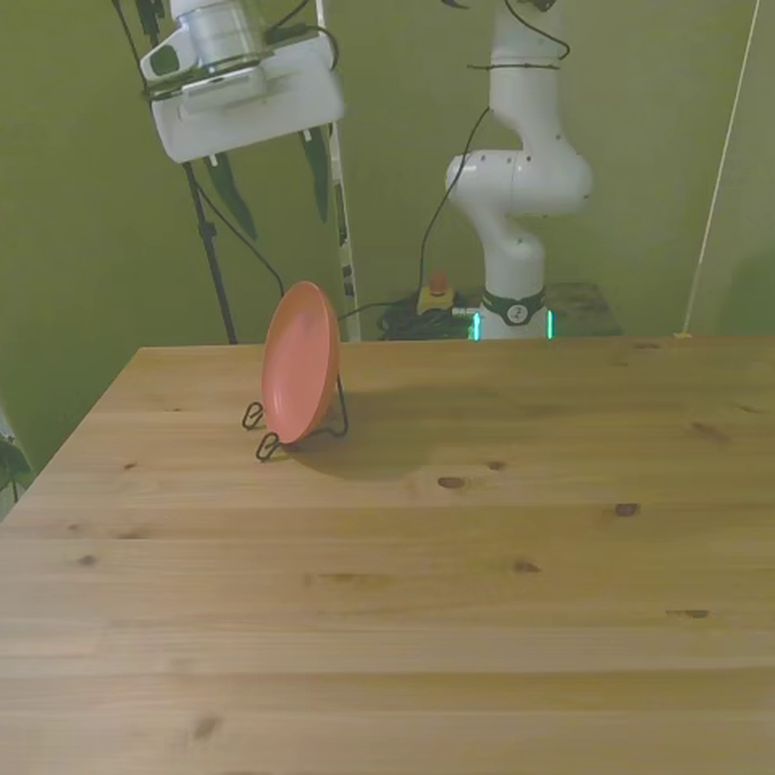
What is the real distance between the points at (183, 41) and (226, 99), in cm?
6.4
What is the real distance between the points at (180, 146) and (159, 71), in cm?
7.3
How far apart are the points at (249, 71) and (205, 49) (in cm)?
4.4
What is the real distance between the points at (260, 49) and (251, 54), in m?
0.011
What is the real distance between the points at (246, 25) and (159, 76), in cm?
10.5
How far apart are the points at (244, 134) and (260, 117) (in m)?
0.026
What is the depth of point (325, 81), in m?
0.635
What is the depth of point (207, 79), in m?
0.640
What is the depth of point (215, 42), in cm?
60.1
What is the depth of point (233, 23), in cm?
59.8
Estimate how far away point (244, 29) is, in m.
0.605
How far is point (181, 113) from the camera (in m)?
0.656
